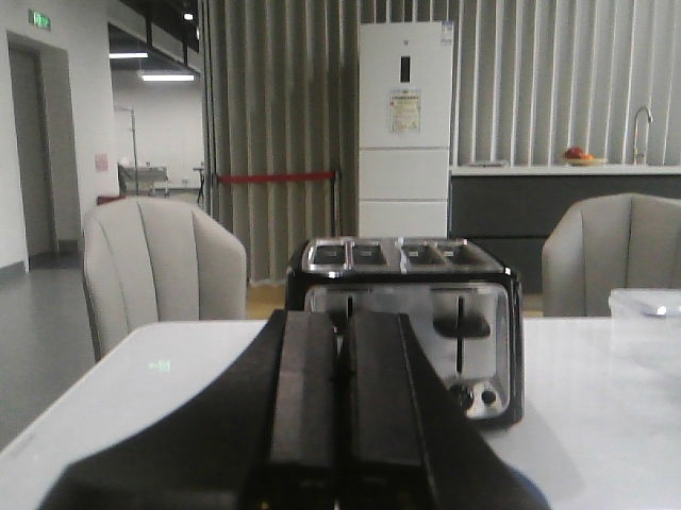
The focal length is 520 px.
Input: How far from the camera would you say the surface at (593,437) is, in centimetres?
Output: 55.0
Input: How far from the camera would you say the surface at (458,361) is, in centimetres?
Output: 54.6
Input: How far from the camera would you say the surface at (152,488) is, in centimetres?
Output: 6.0
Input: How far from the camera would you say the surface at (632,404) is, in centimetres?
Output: 62.0
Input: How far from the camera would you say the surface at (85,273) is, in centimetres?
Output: 126.4
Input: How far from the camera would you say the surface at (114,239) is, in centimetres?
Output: 138.6
